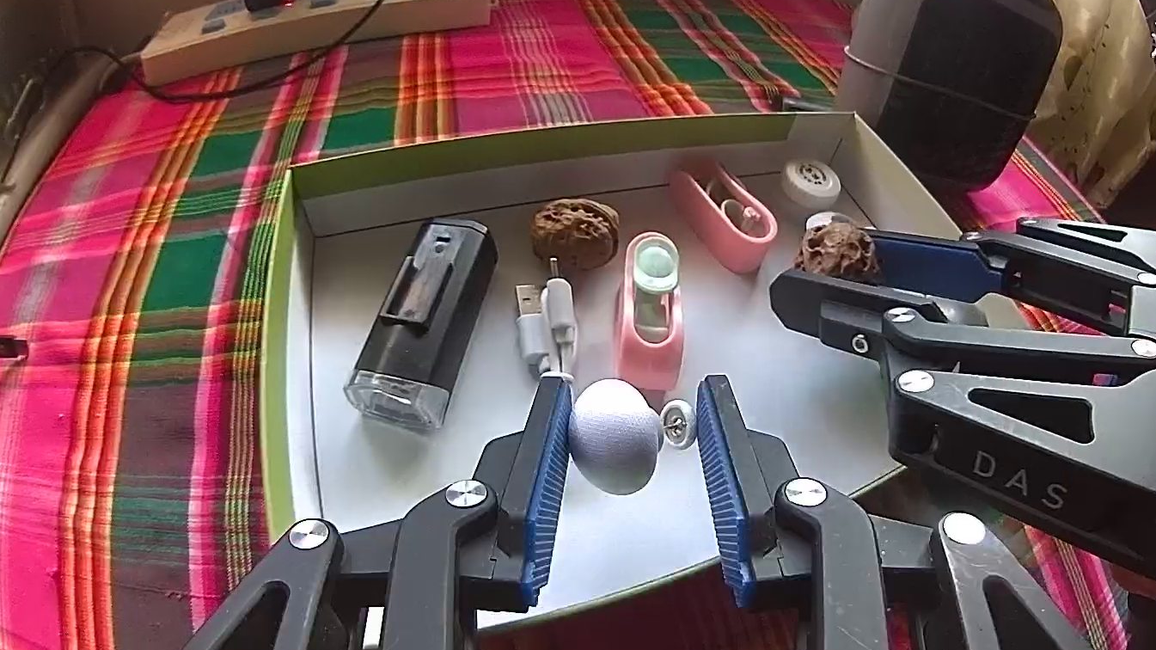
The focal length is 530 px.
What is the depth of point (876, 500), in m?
0.143
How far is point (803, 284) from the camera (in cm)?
14.5
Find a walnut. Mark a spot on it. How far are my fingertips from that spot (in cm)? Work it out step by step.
Where the fingertips would meet: at (632, 394), depth ≈ 13.1 cm
Walnut: at (578, 233), depth ≈ 16.7 cm
Forward = object depth - fingertip depth = 16.7 - 13.1 = 3.6 cm
Right of the fingertips ≈ -1.7 cm
Down from the fingertips ≈ -4.2 cm
Total distance = sqrt(forward^2 + right^2 + down^2) = sqrt(3.6^2 + (-1.7)^2 + (-4.2)^2) = 5.8 cm
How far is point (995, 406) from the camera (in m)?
0.079
